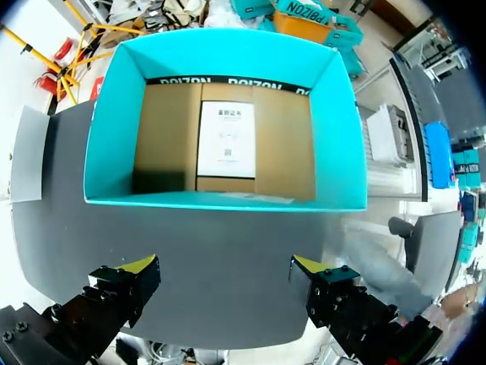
(1) Depth-wise, which is further back, the teal shoebox at 115,124 or the white label at 228,136?
Solution: white label
(2) What would you say the width of the white label at 228,136 is (millimetres)? Leave out the unit.
Solution: 112
